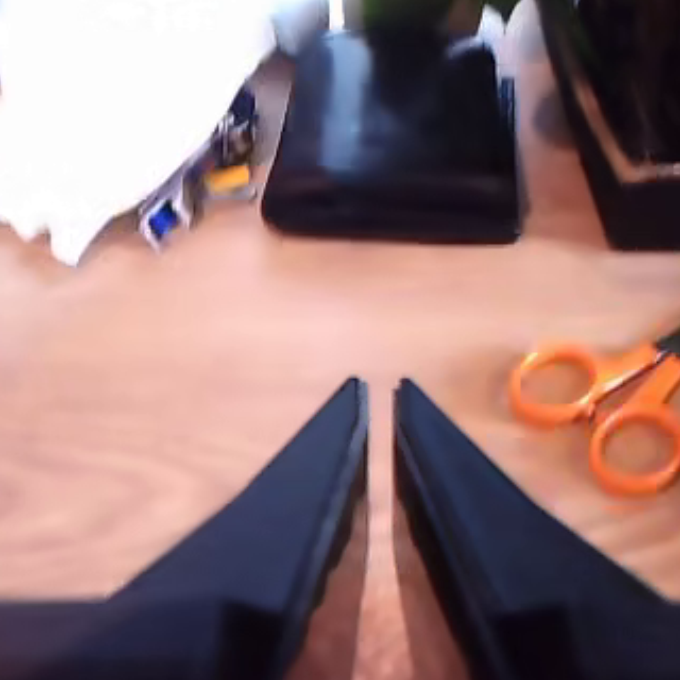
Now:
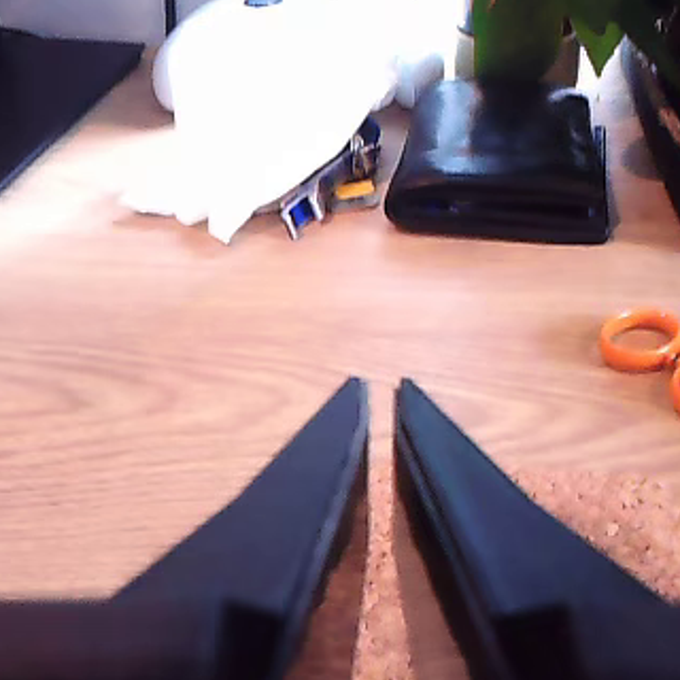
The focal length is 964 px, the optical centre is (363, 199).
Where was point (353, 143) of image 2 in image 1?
[223, 124]
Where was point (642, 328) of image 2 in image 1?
[557, 363]
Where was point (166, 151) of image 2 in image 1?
[4, 128]
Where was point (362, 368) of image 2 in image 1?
[239, 434]
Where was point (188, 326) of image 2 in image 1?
[30, 387]
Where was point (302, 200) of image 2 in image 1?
[165, 205]
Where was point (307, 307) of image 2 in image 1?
[173, 351]
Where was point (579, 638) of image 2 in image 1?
on the gripper
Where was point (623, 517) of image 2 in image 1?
hidden
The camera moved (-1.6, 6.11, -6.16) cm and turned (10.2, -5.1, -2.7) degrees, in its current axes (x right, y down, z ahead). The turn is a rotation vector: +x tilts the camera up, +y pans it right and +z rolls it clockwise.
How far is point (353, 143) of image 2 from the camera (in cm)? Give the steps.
In image 1: (223, 124)
Lens distortion: small
With the camera's turn undone = (223, 124) rotated by (-10.2, 5.1, 2.7) degrees = (309, 292)
Parallax in y = 292 - 143 = 149 px
Pixels from centre = 292 - 199 = 93 px
Depth = (focal length * move down - pixels from centre * move ahead) / parallax = (964 * 6.11 - 93 * (-6.16)) / 149 = (5890.04 - (-572.88)) / 149 = 6462.92 / 149 = 43.4 cm
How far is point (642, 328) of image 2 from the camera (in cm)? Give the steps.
In image 1: (557, 363)
Lens distortion: small
With the camera's turn undone = (557, 363) rotated by (-10.2, 5.1, 2.7) degrees = (648, 565)
Parallax in y = 565 - 328 = 237 px
Pixels from centre = 565 - 199 = 366 px
Depth = (focal length * move down - pixels from centre * move ahead) / parallax = (964 * 6.11 - 366 * (-6.16)) / 237 = (5890.04 - (-2254.56)) / 237 = 8144.6 / 237 = 34.4 cm
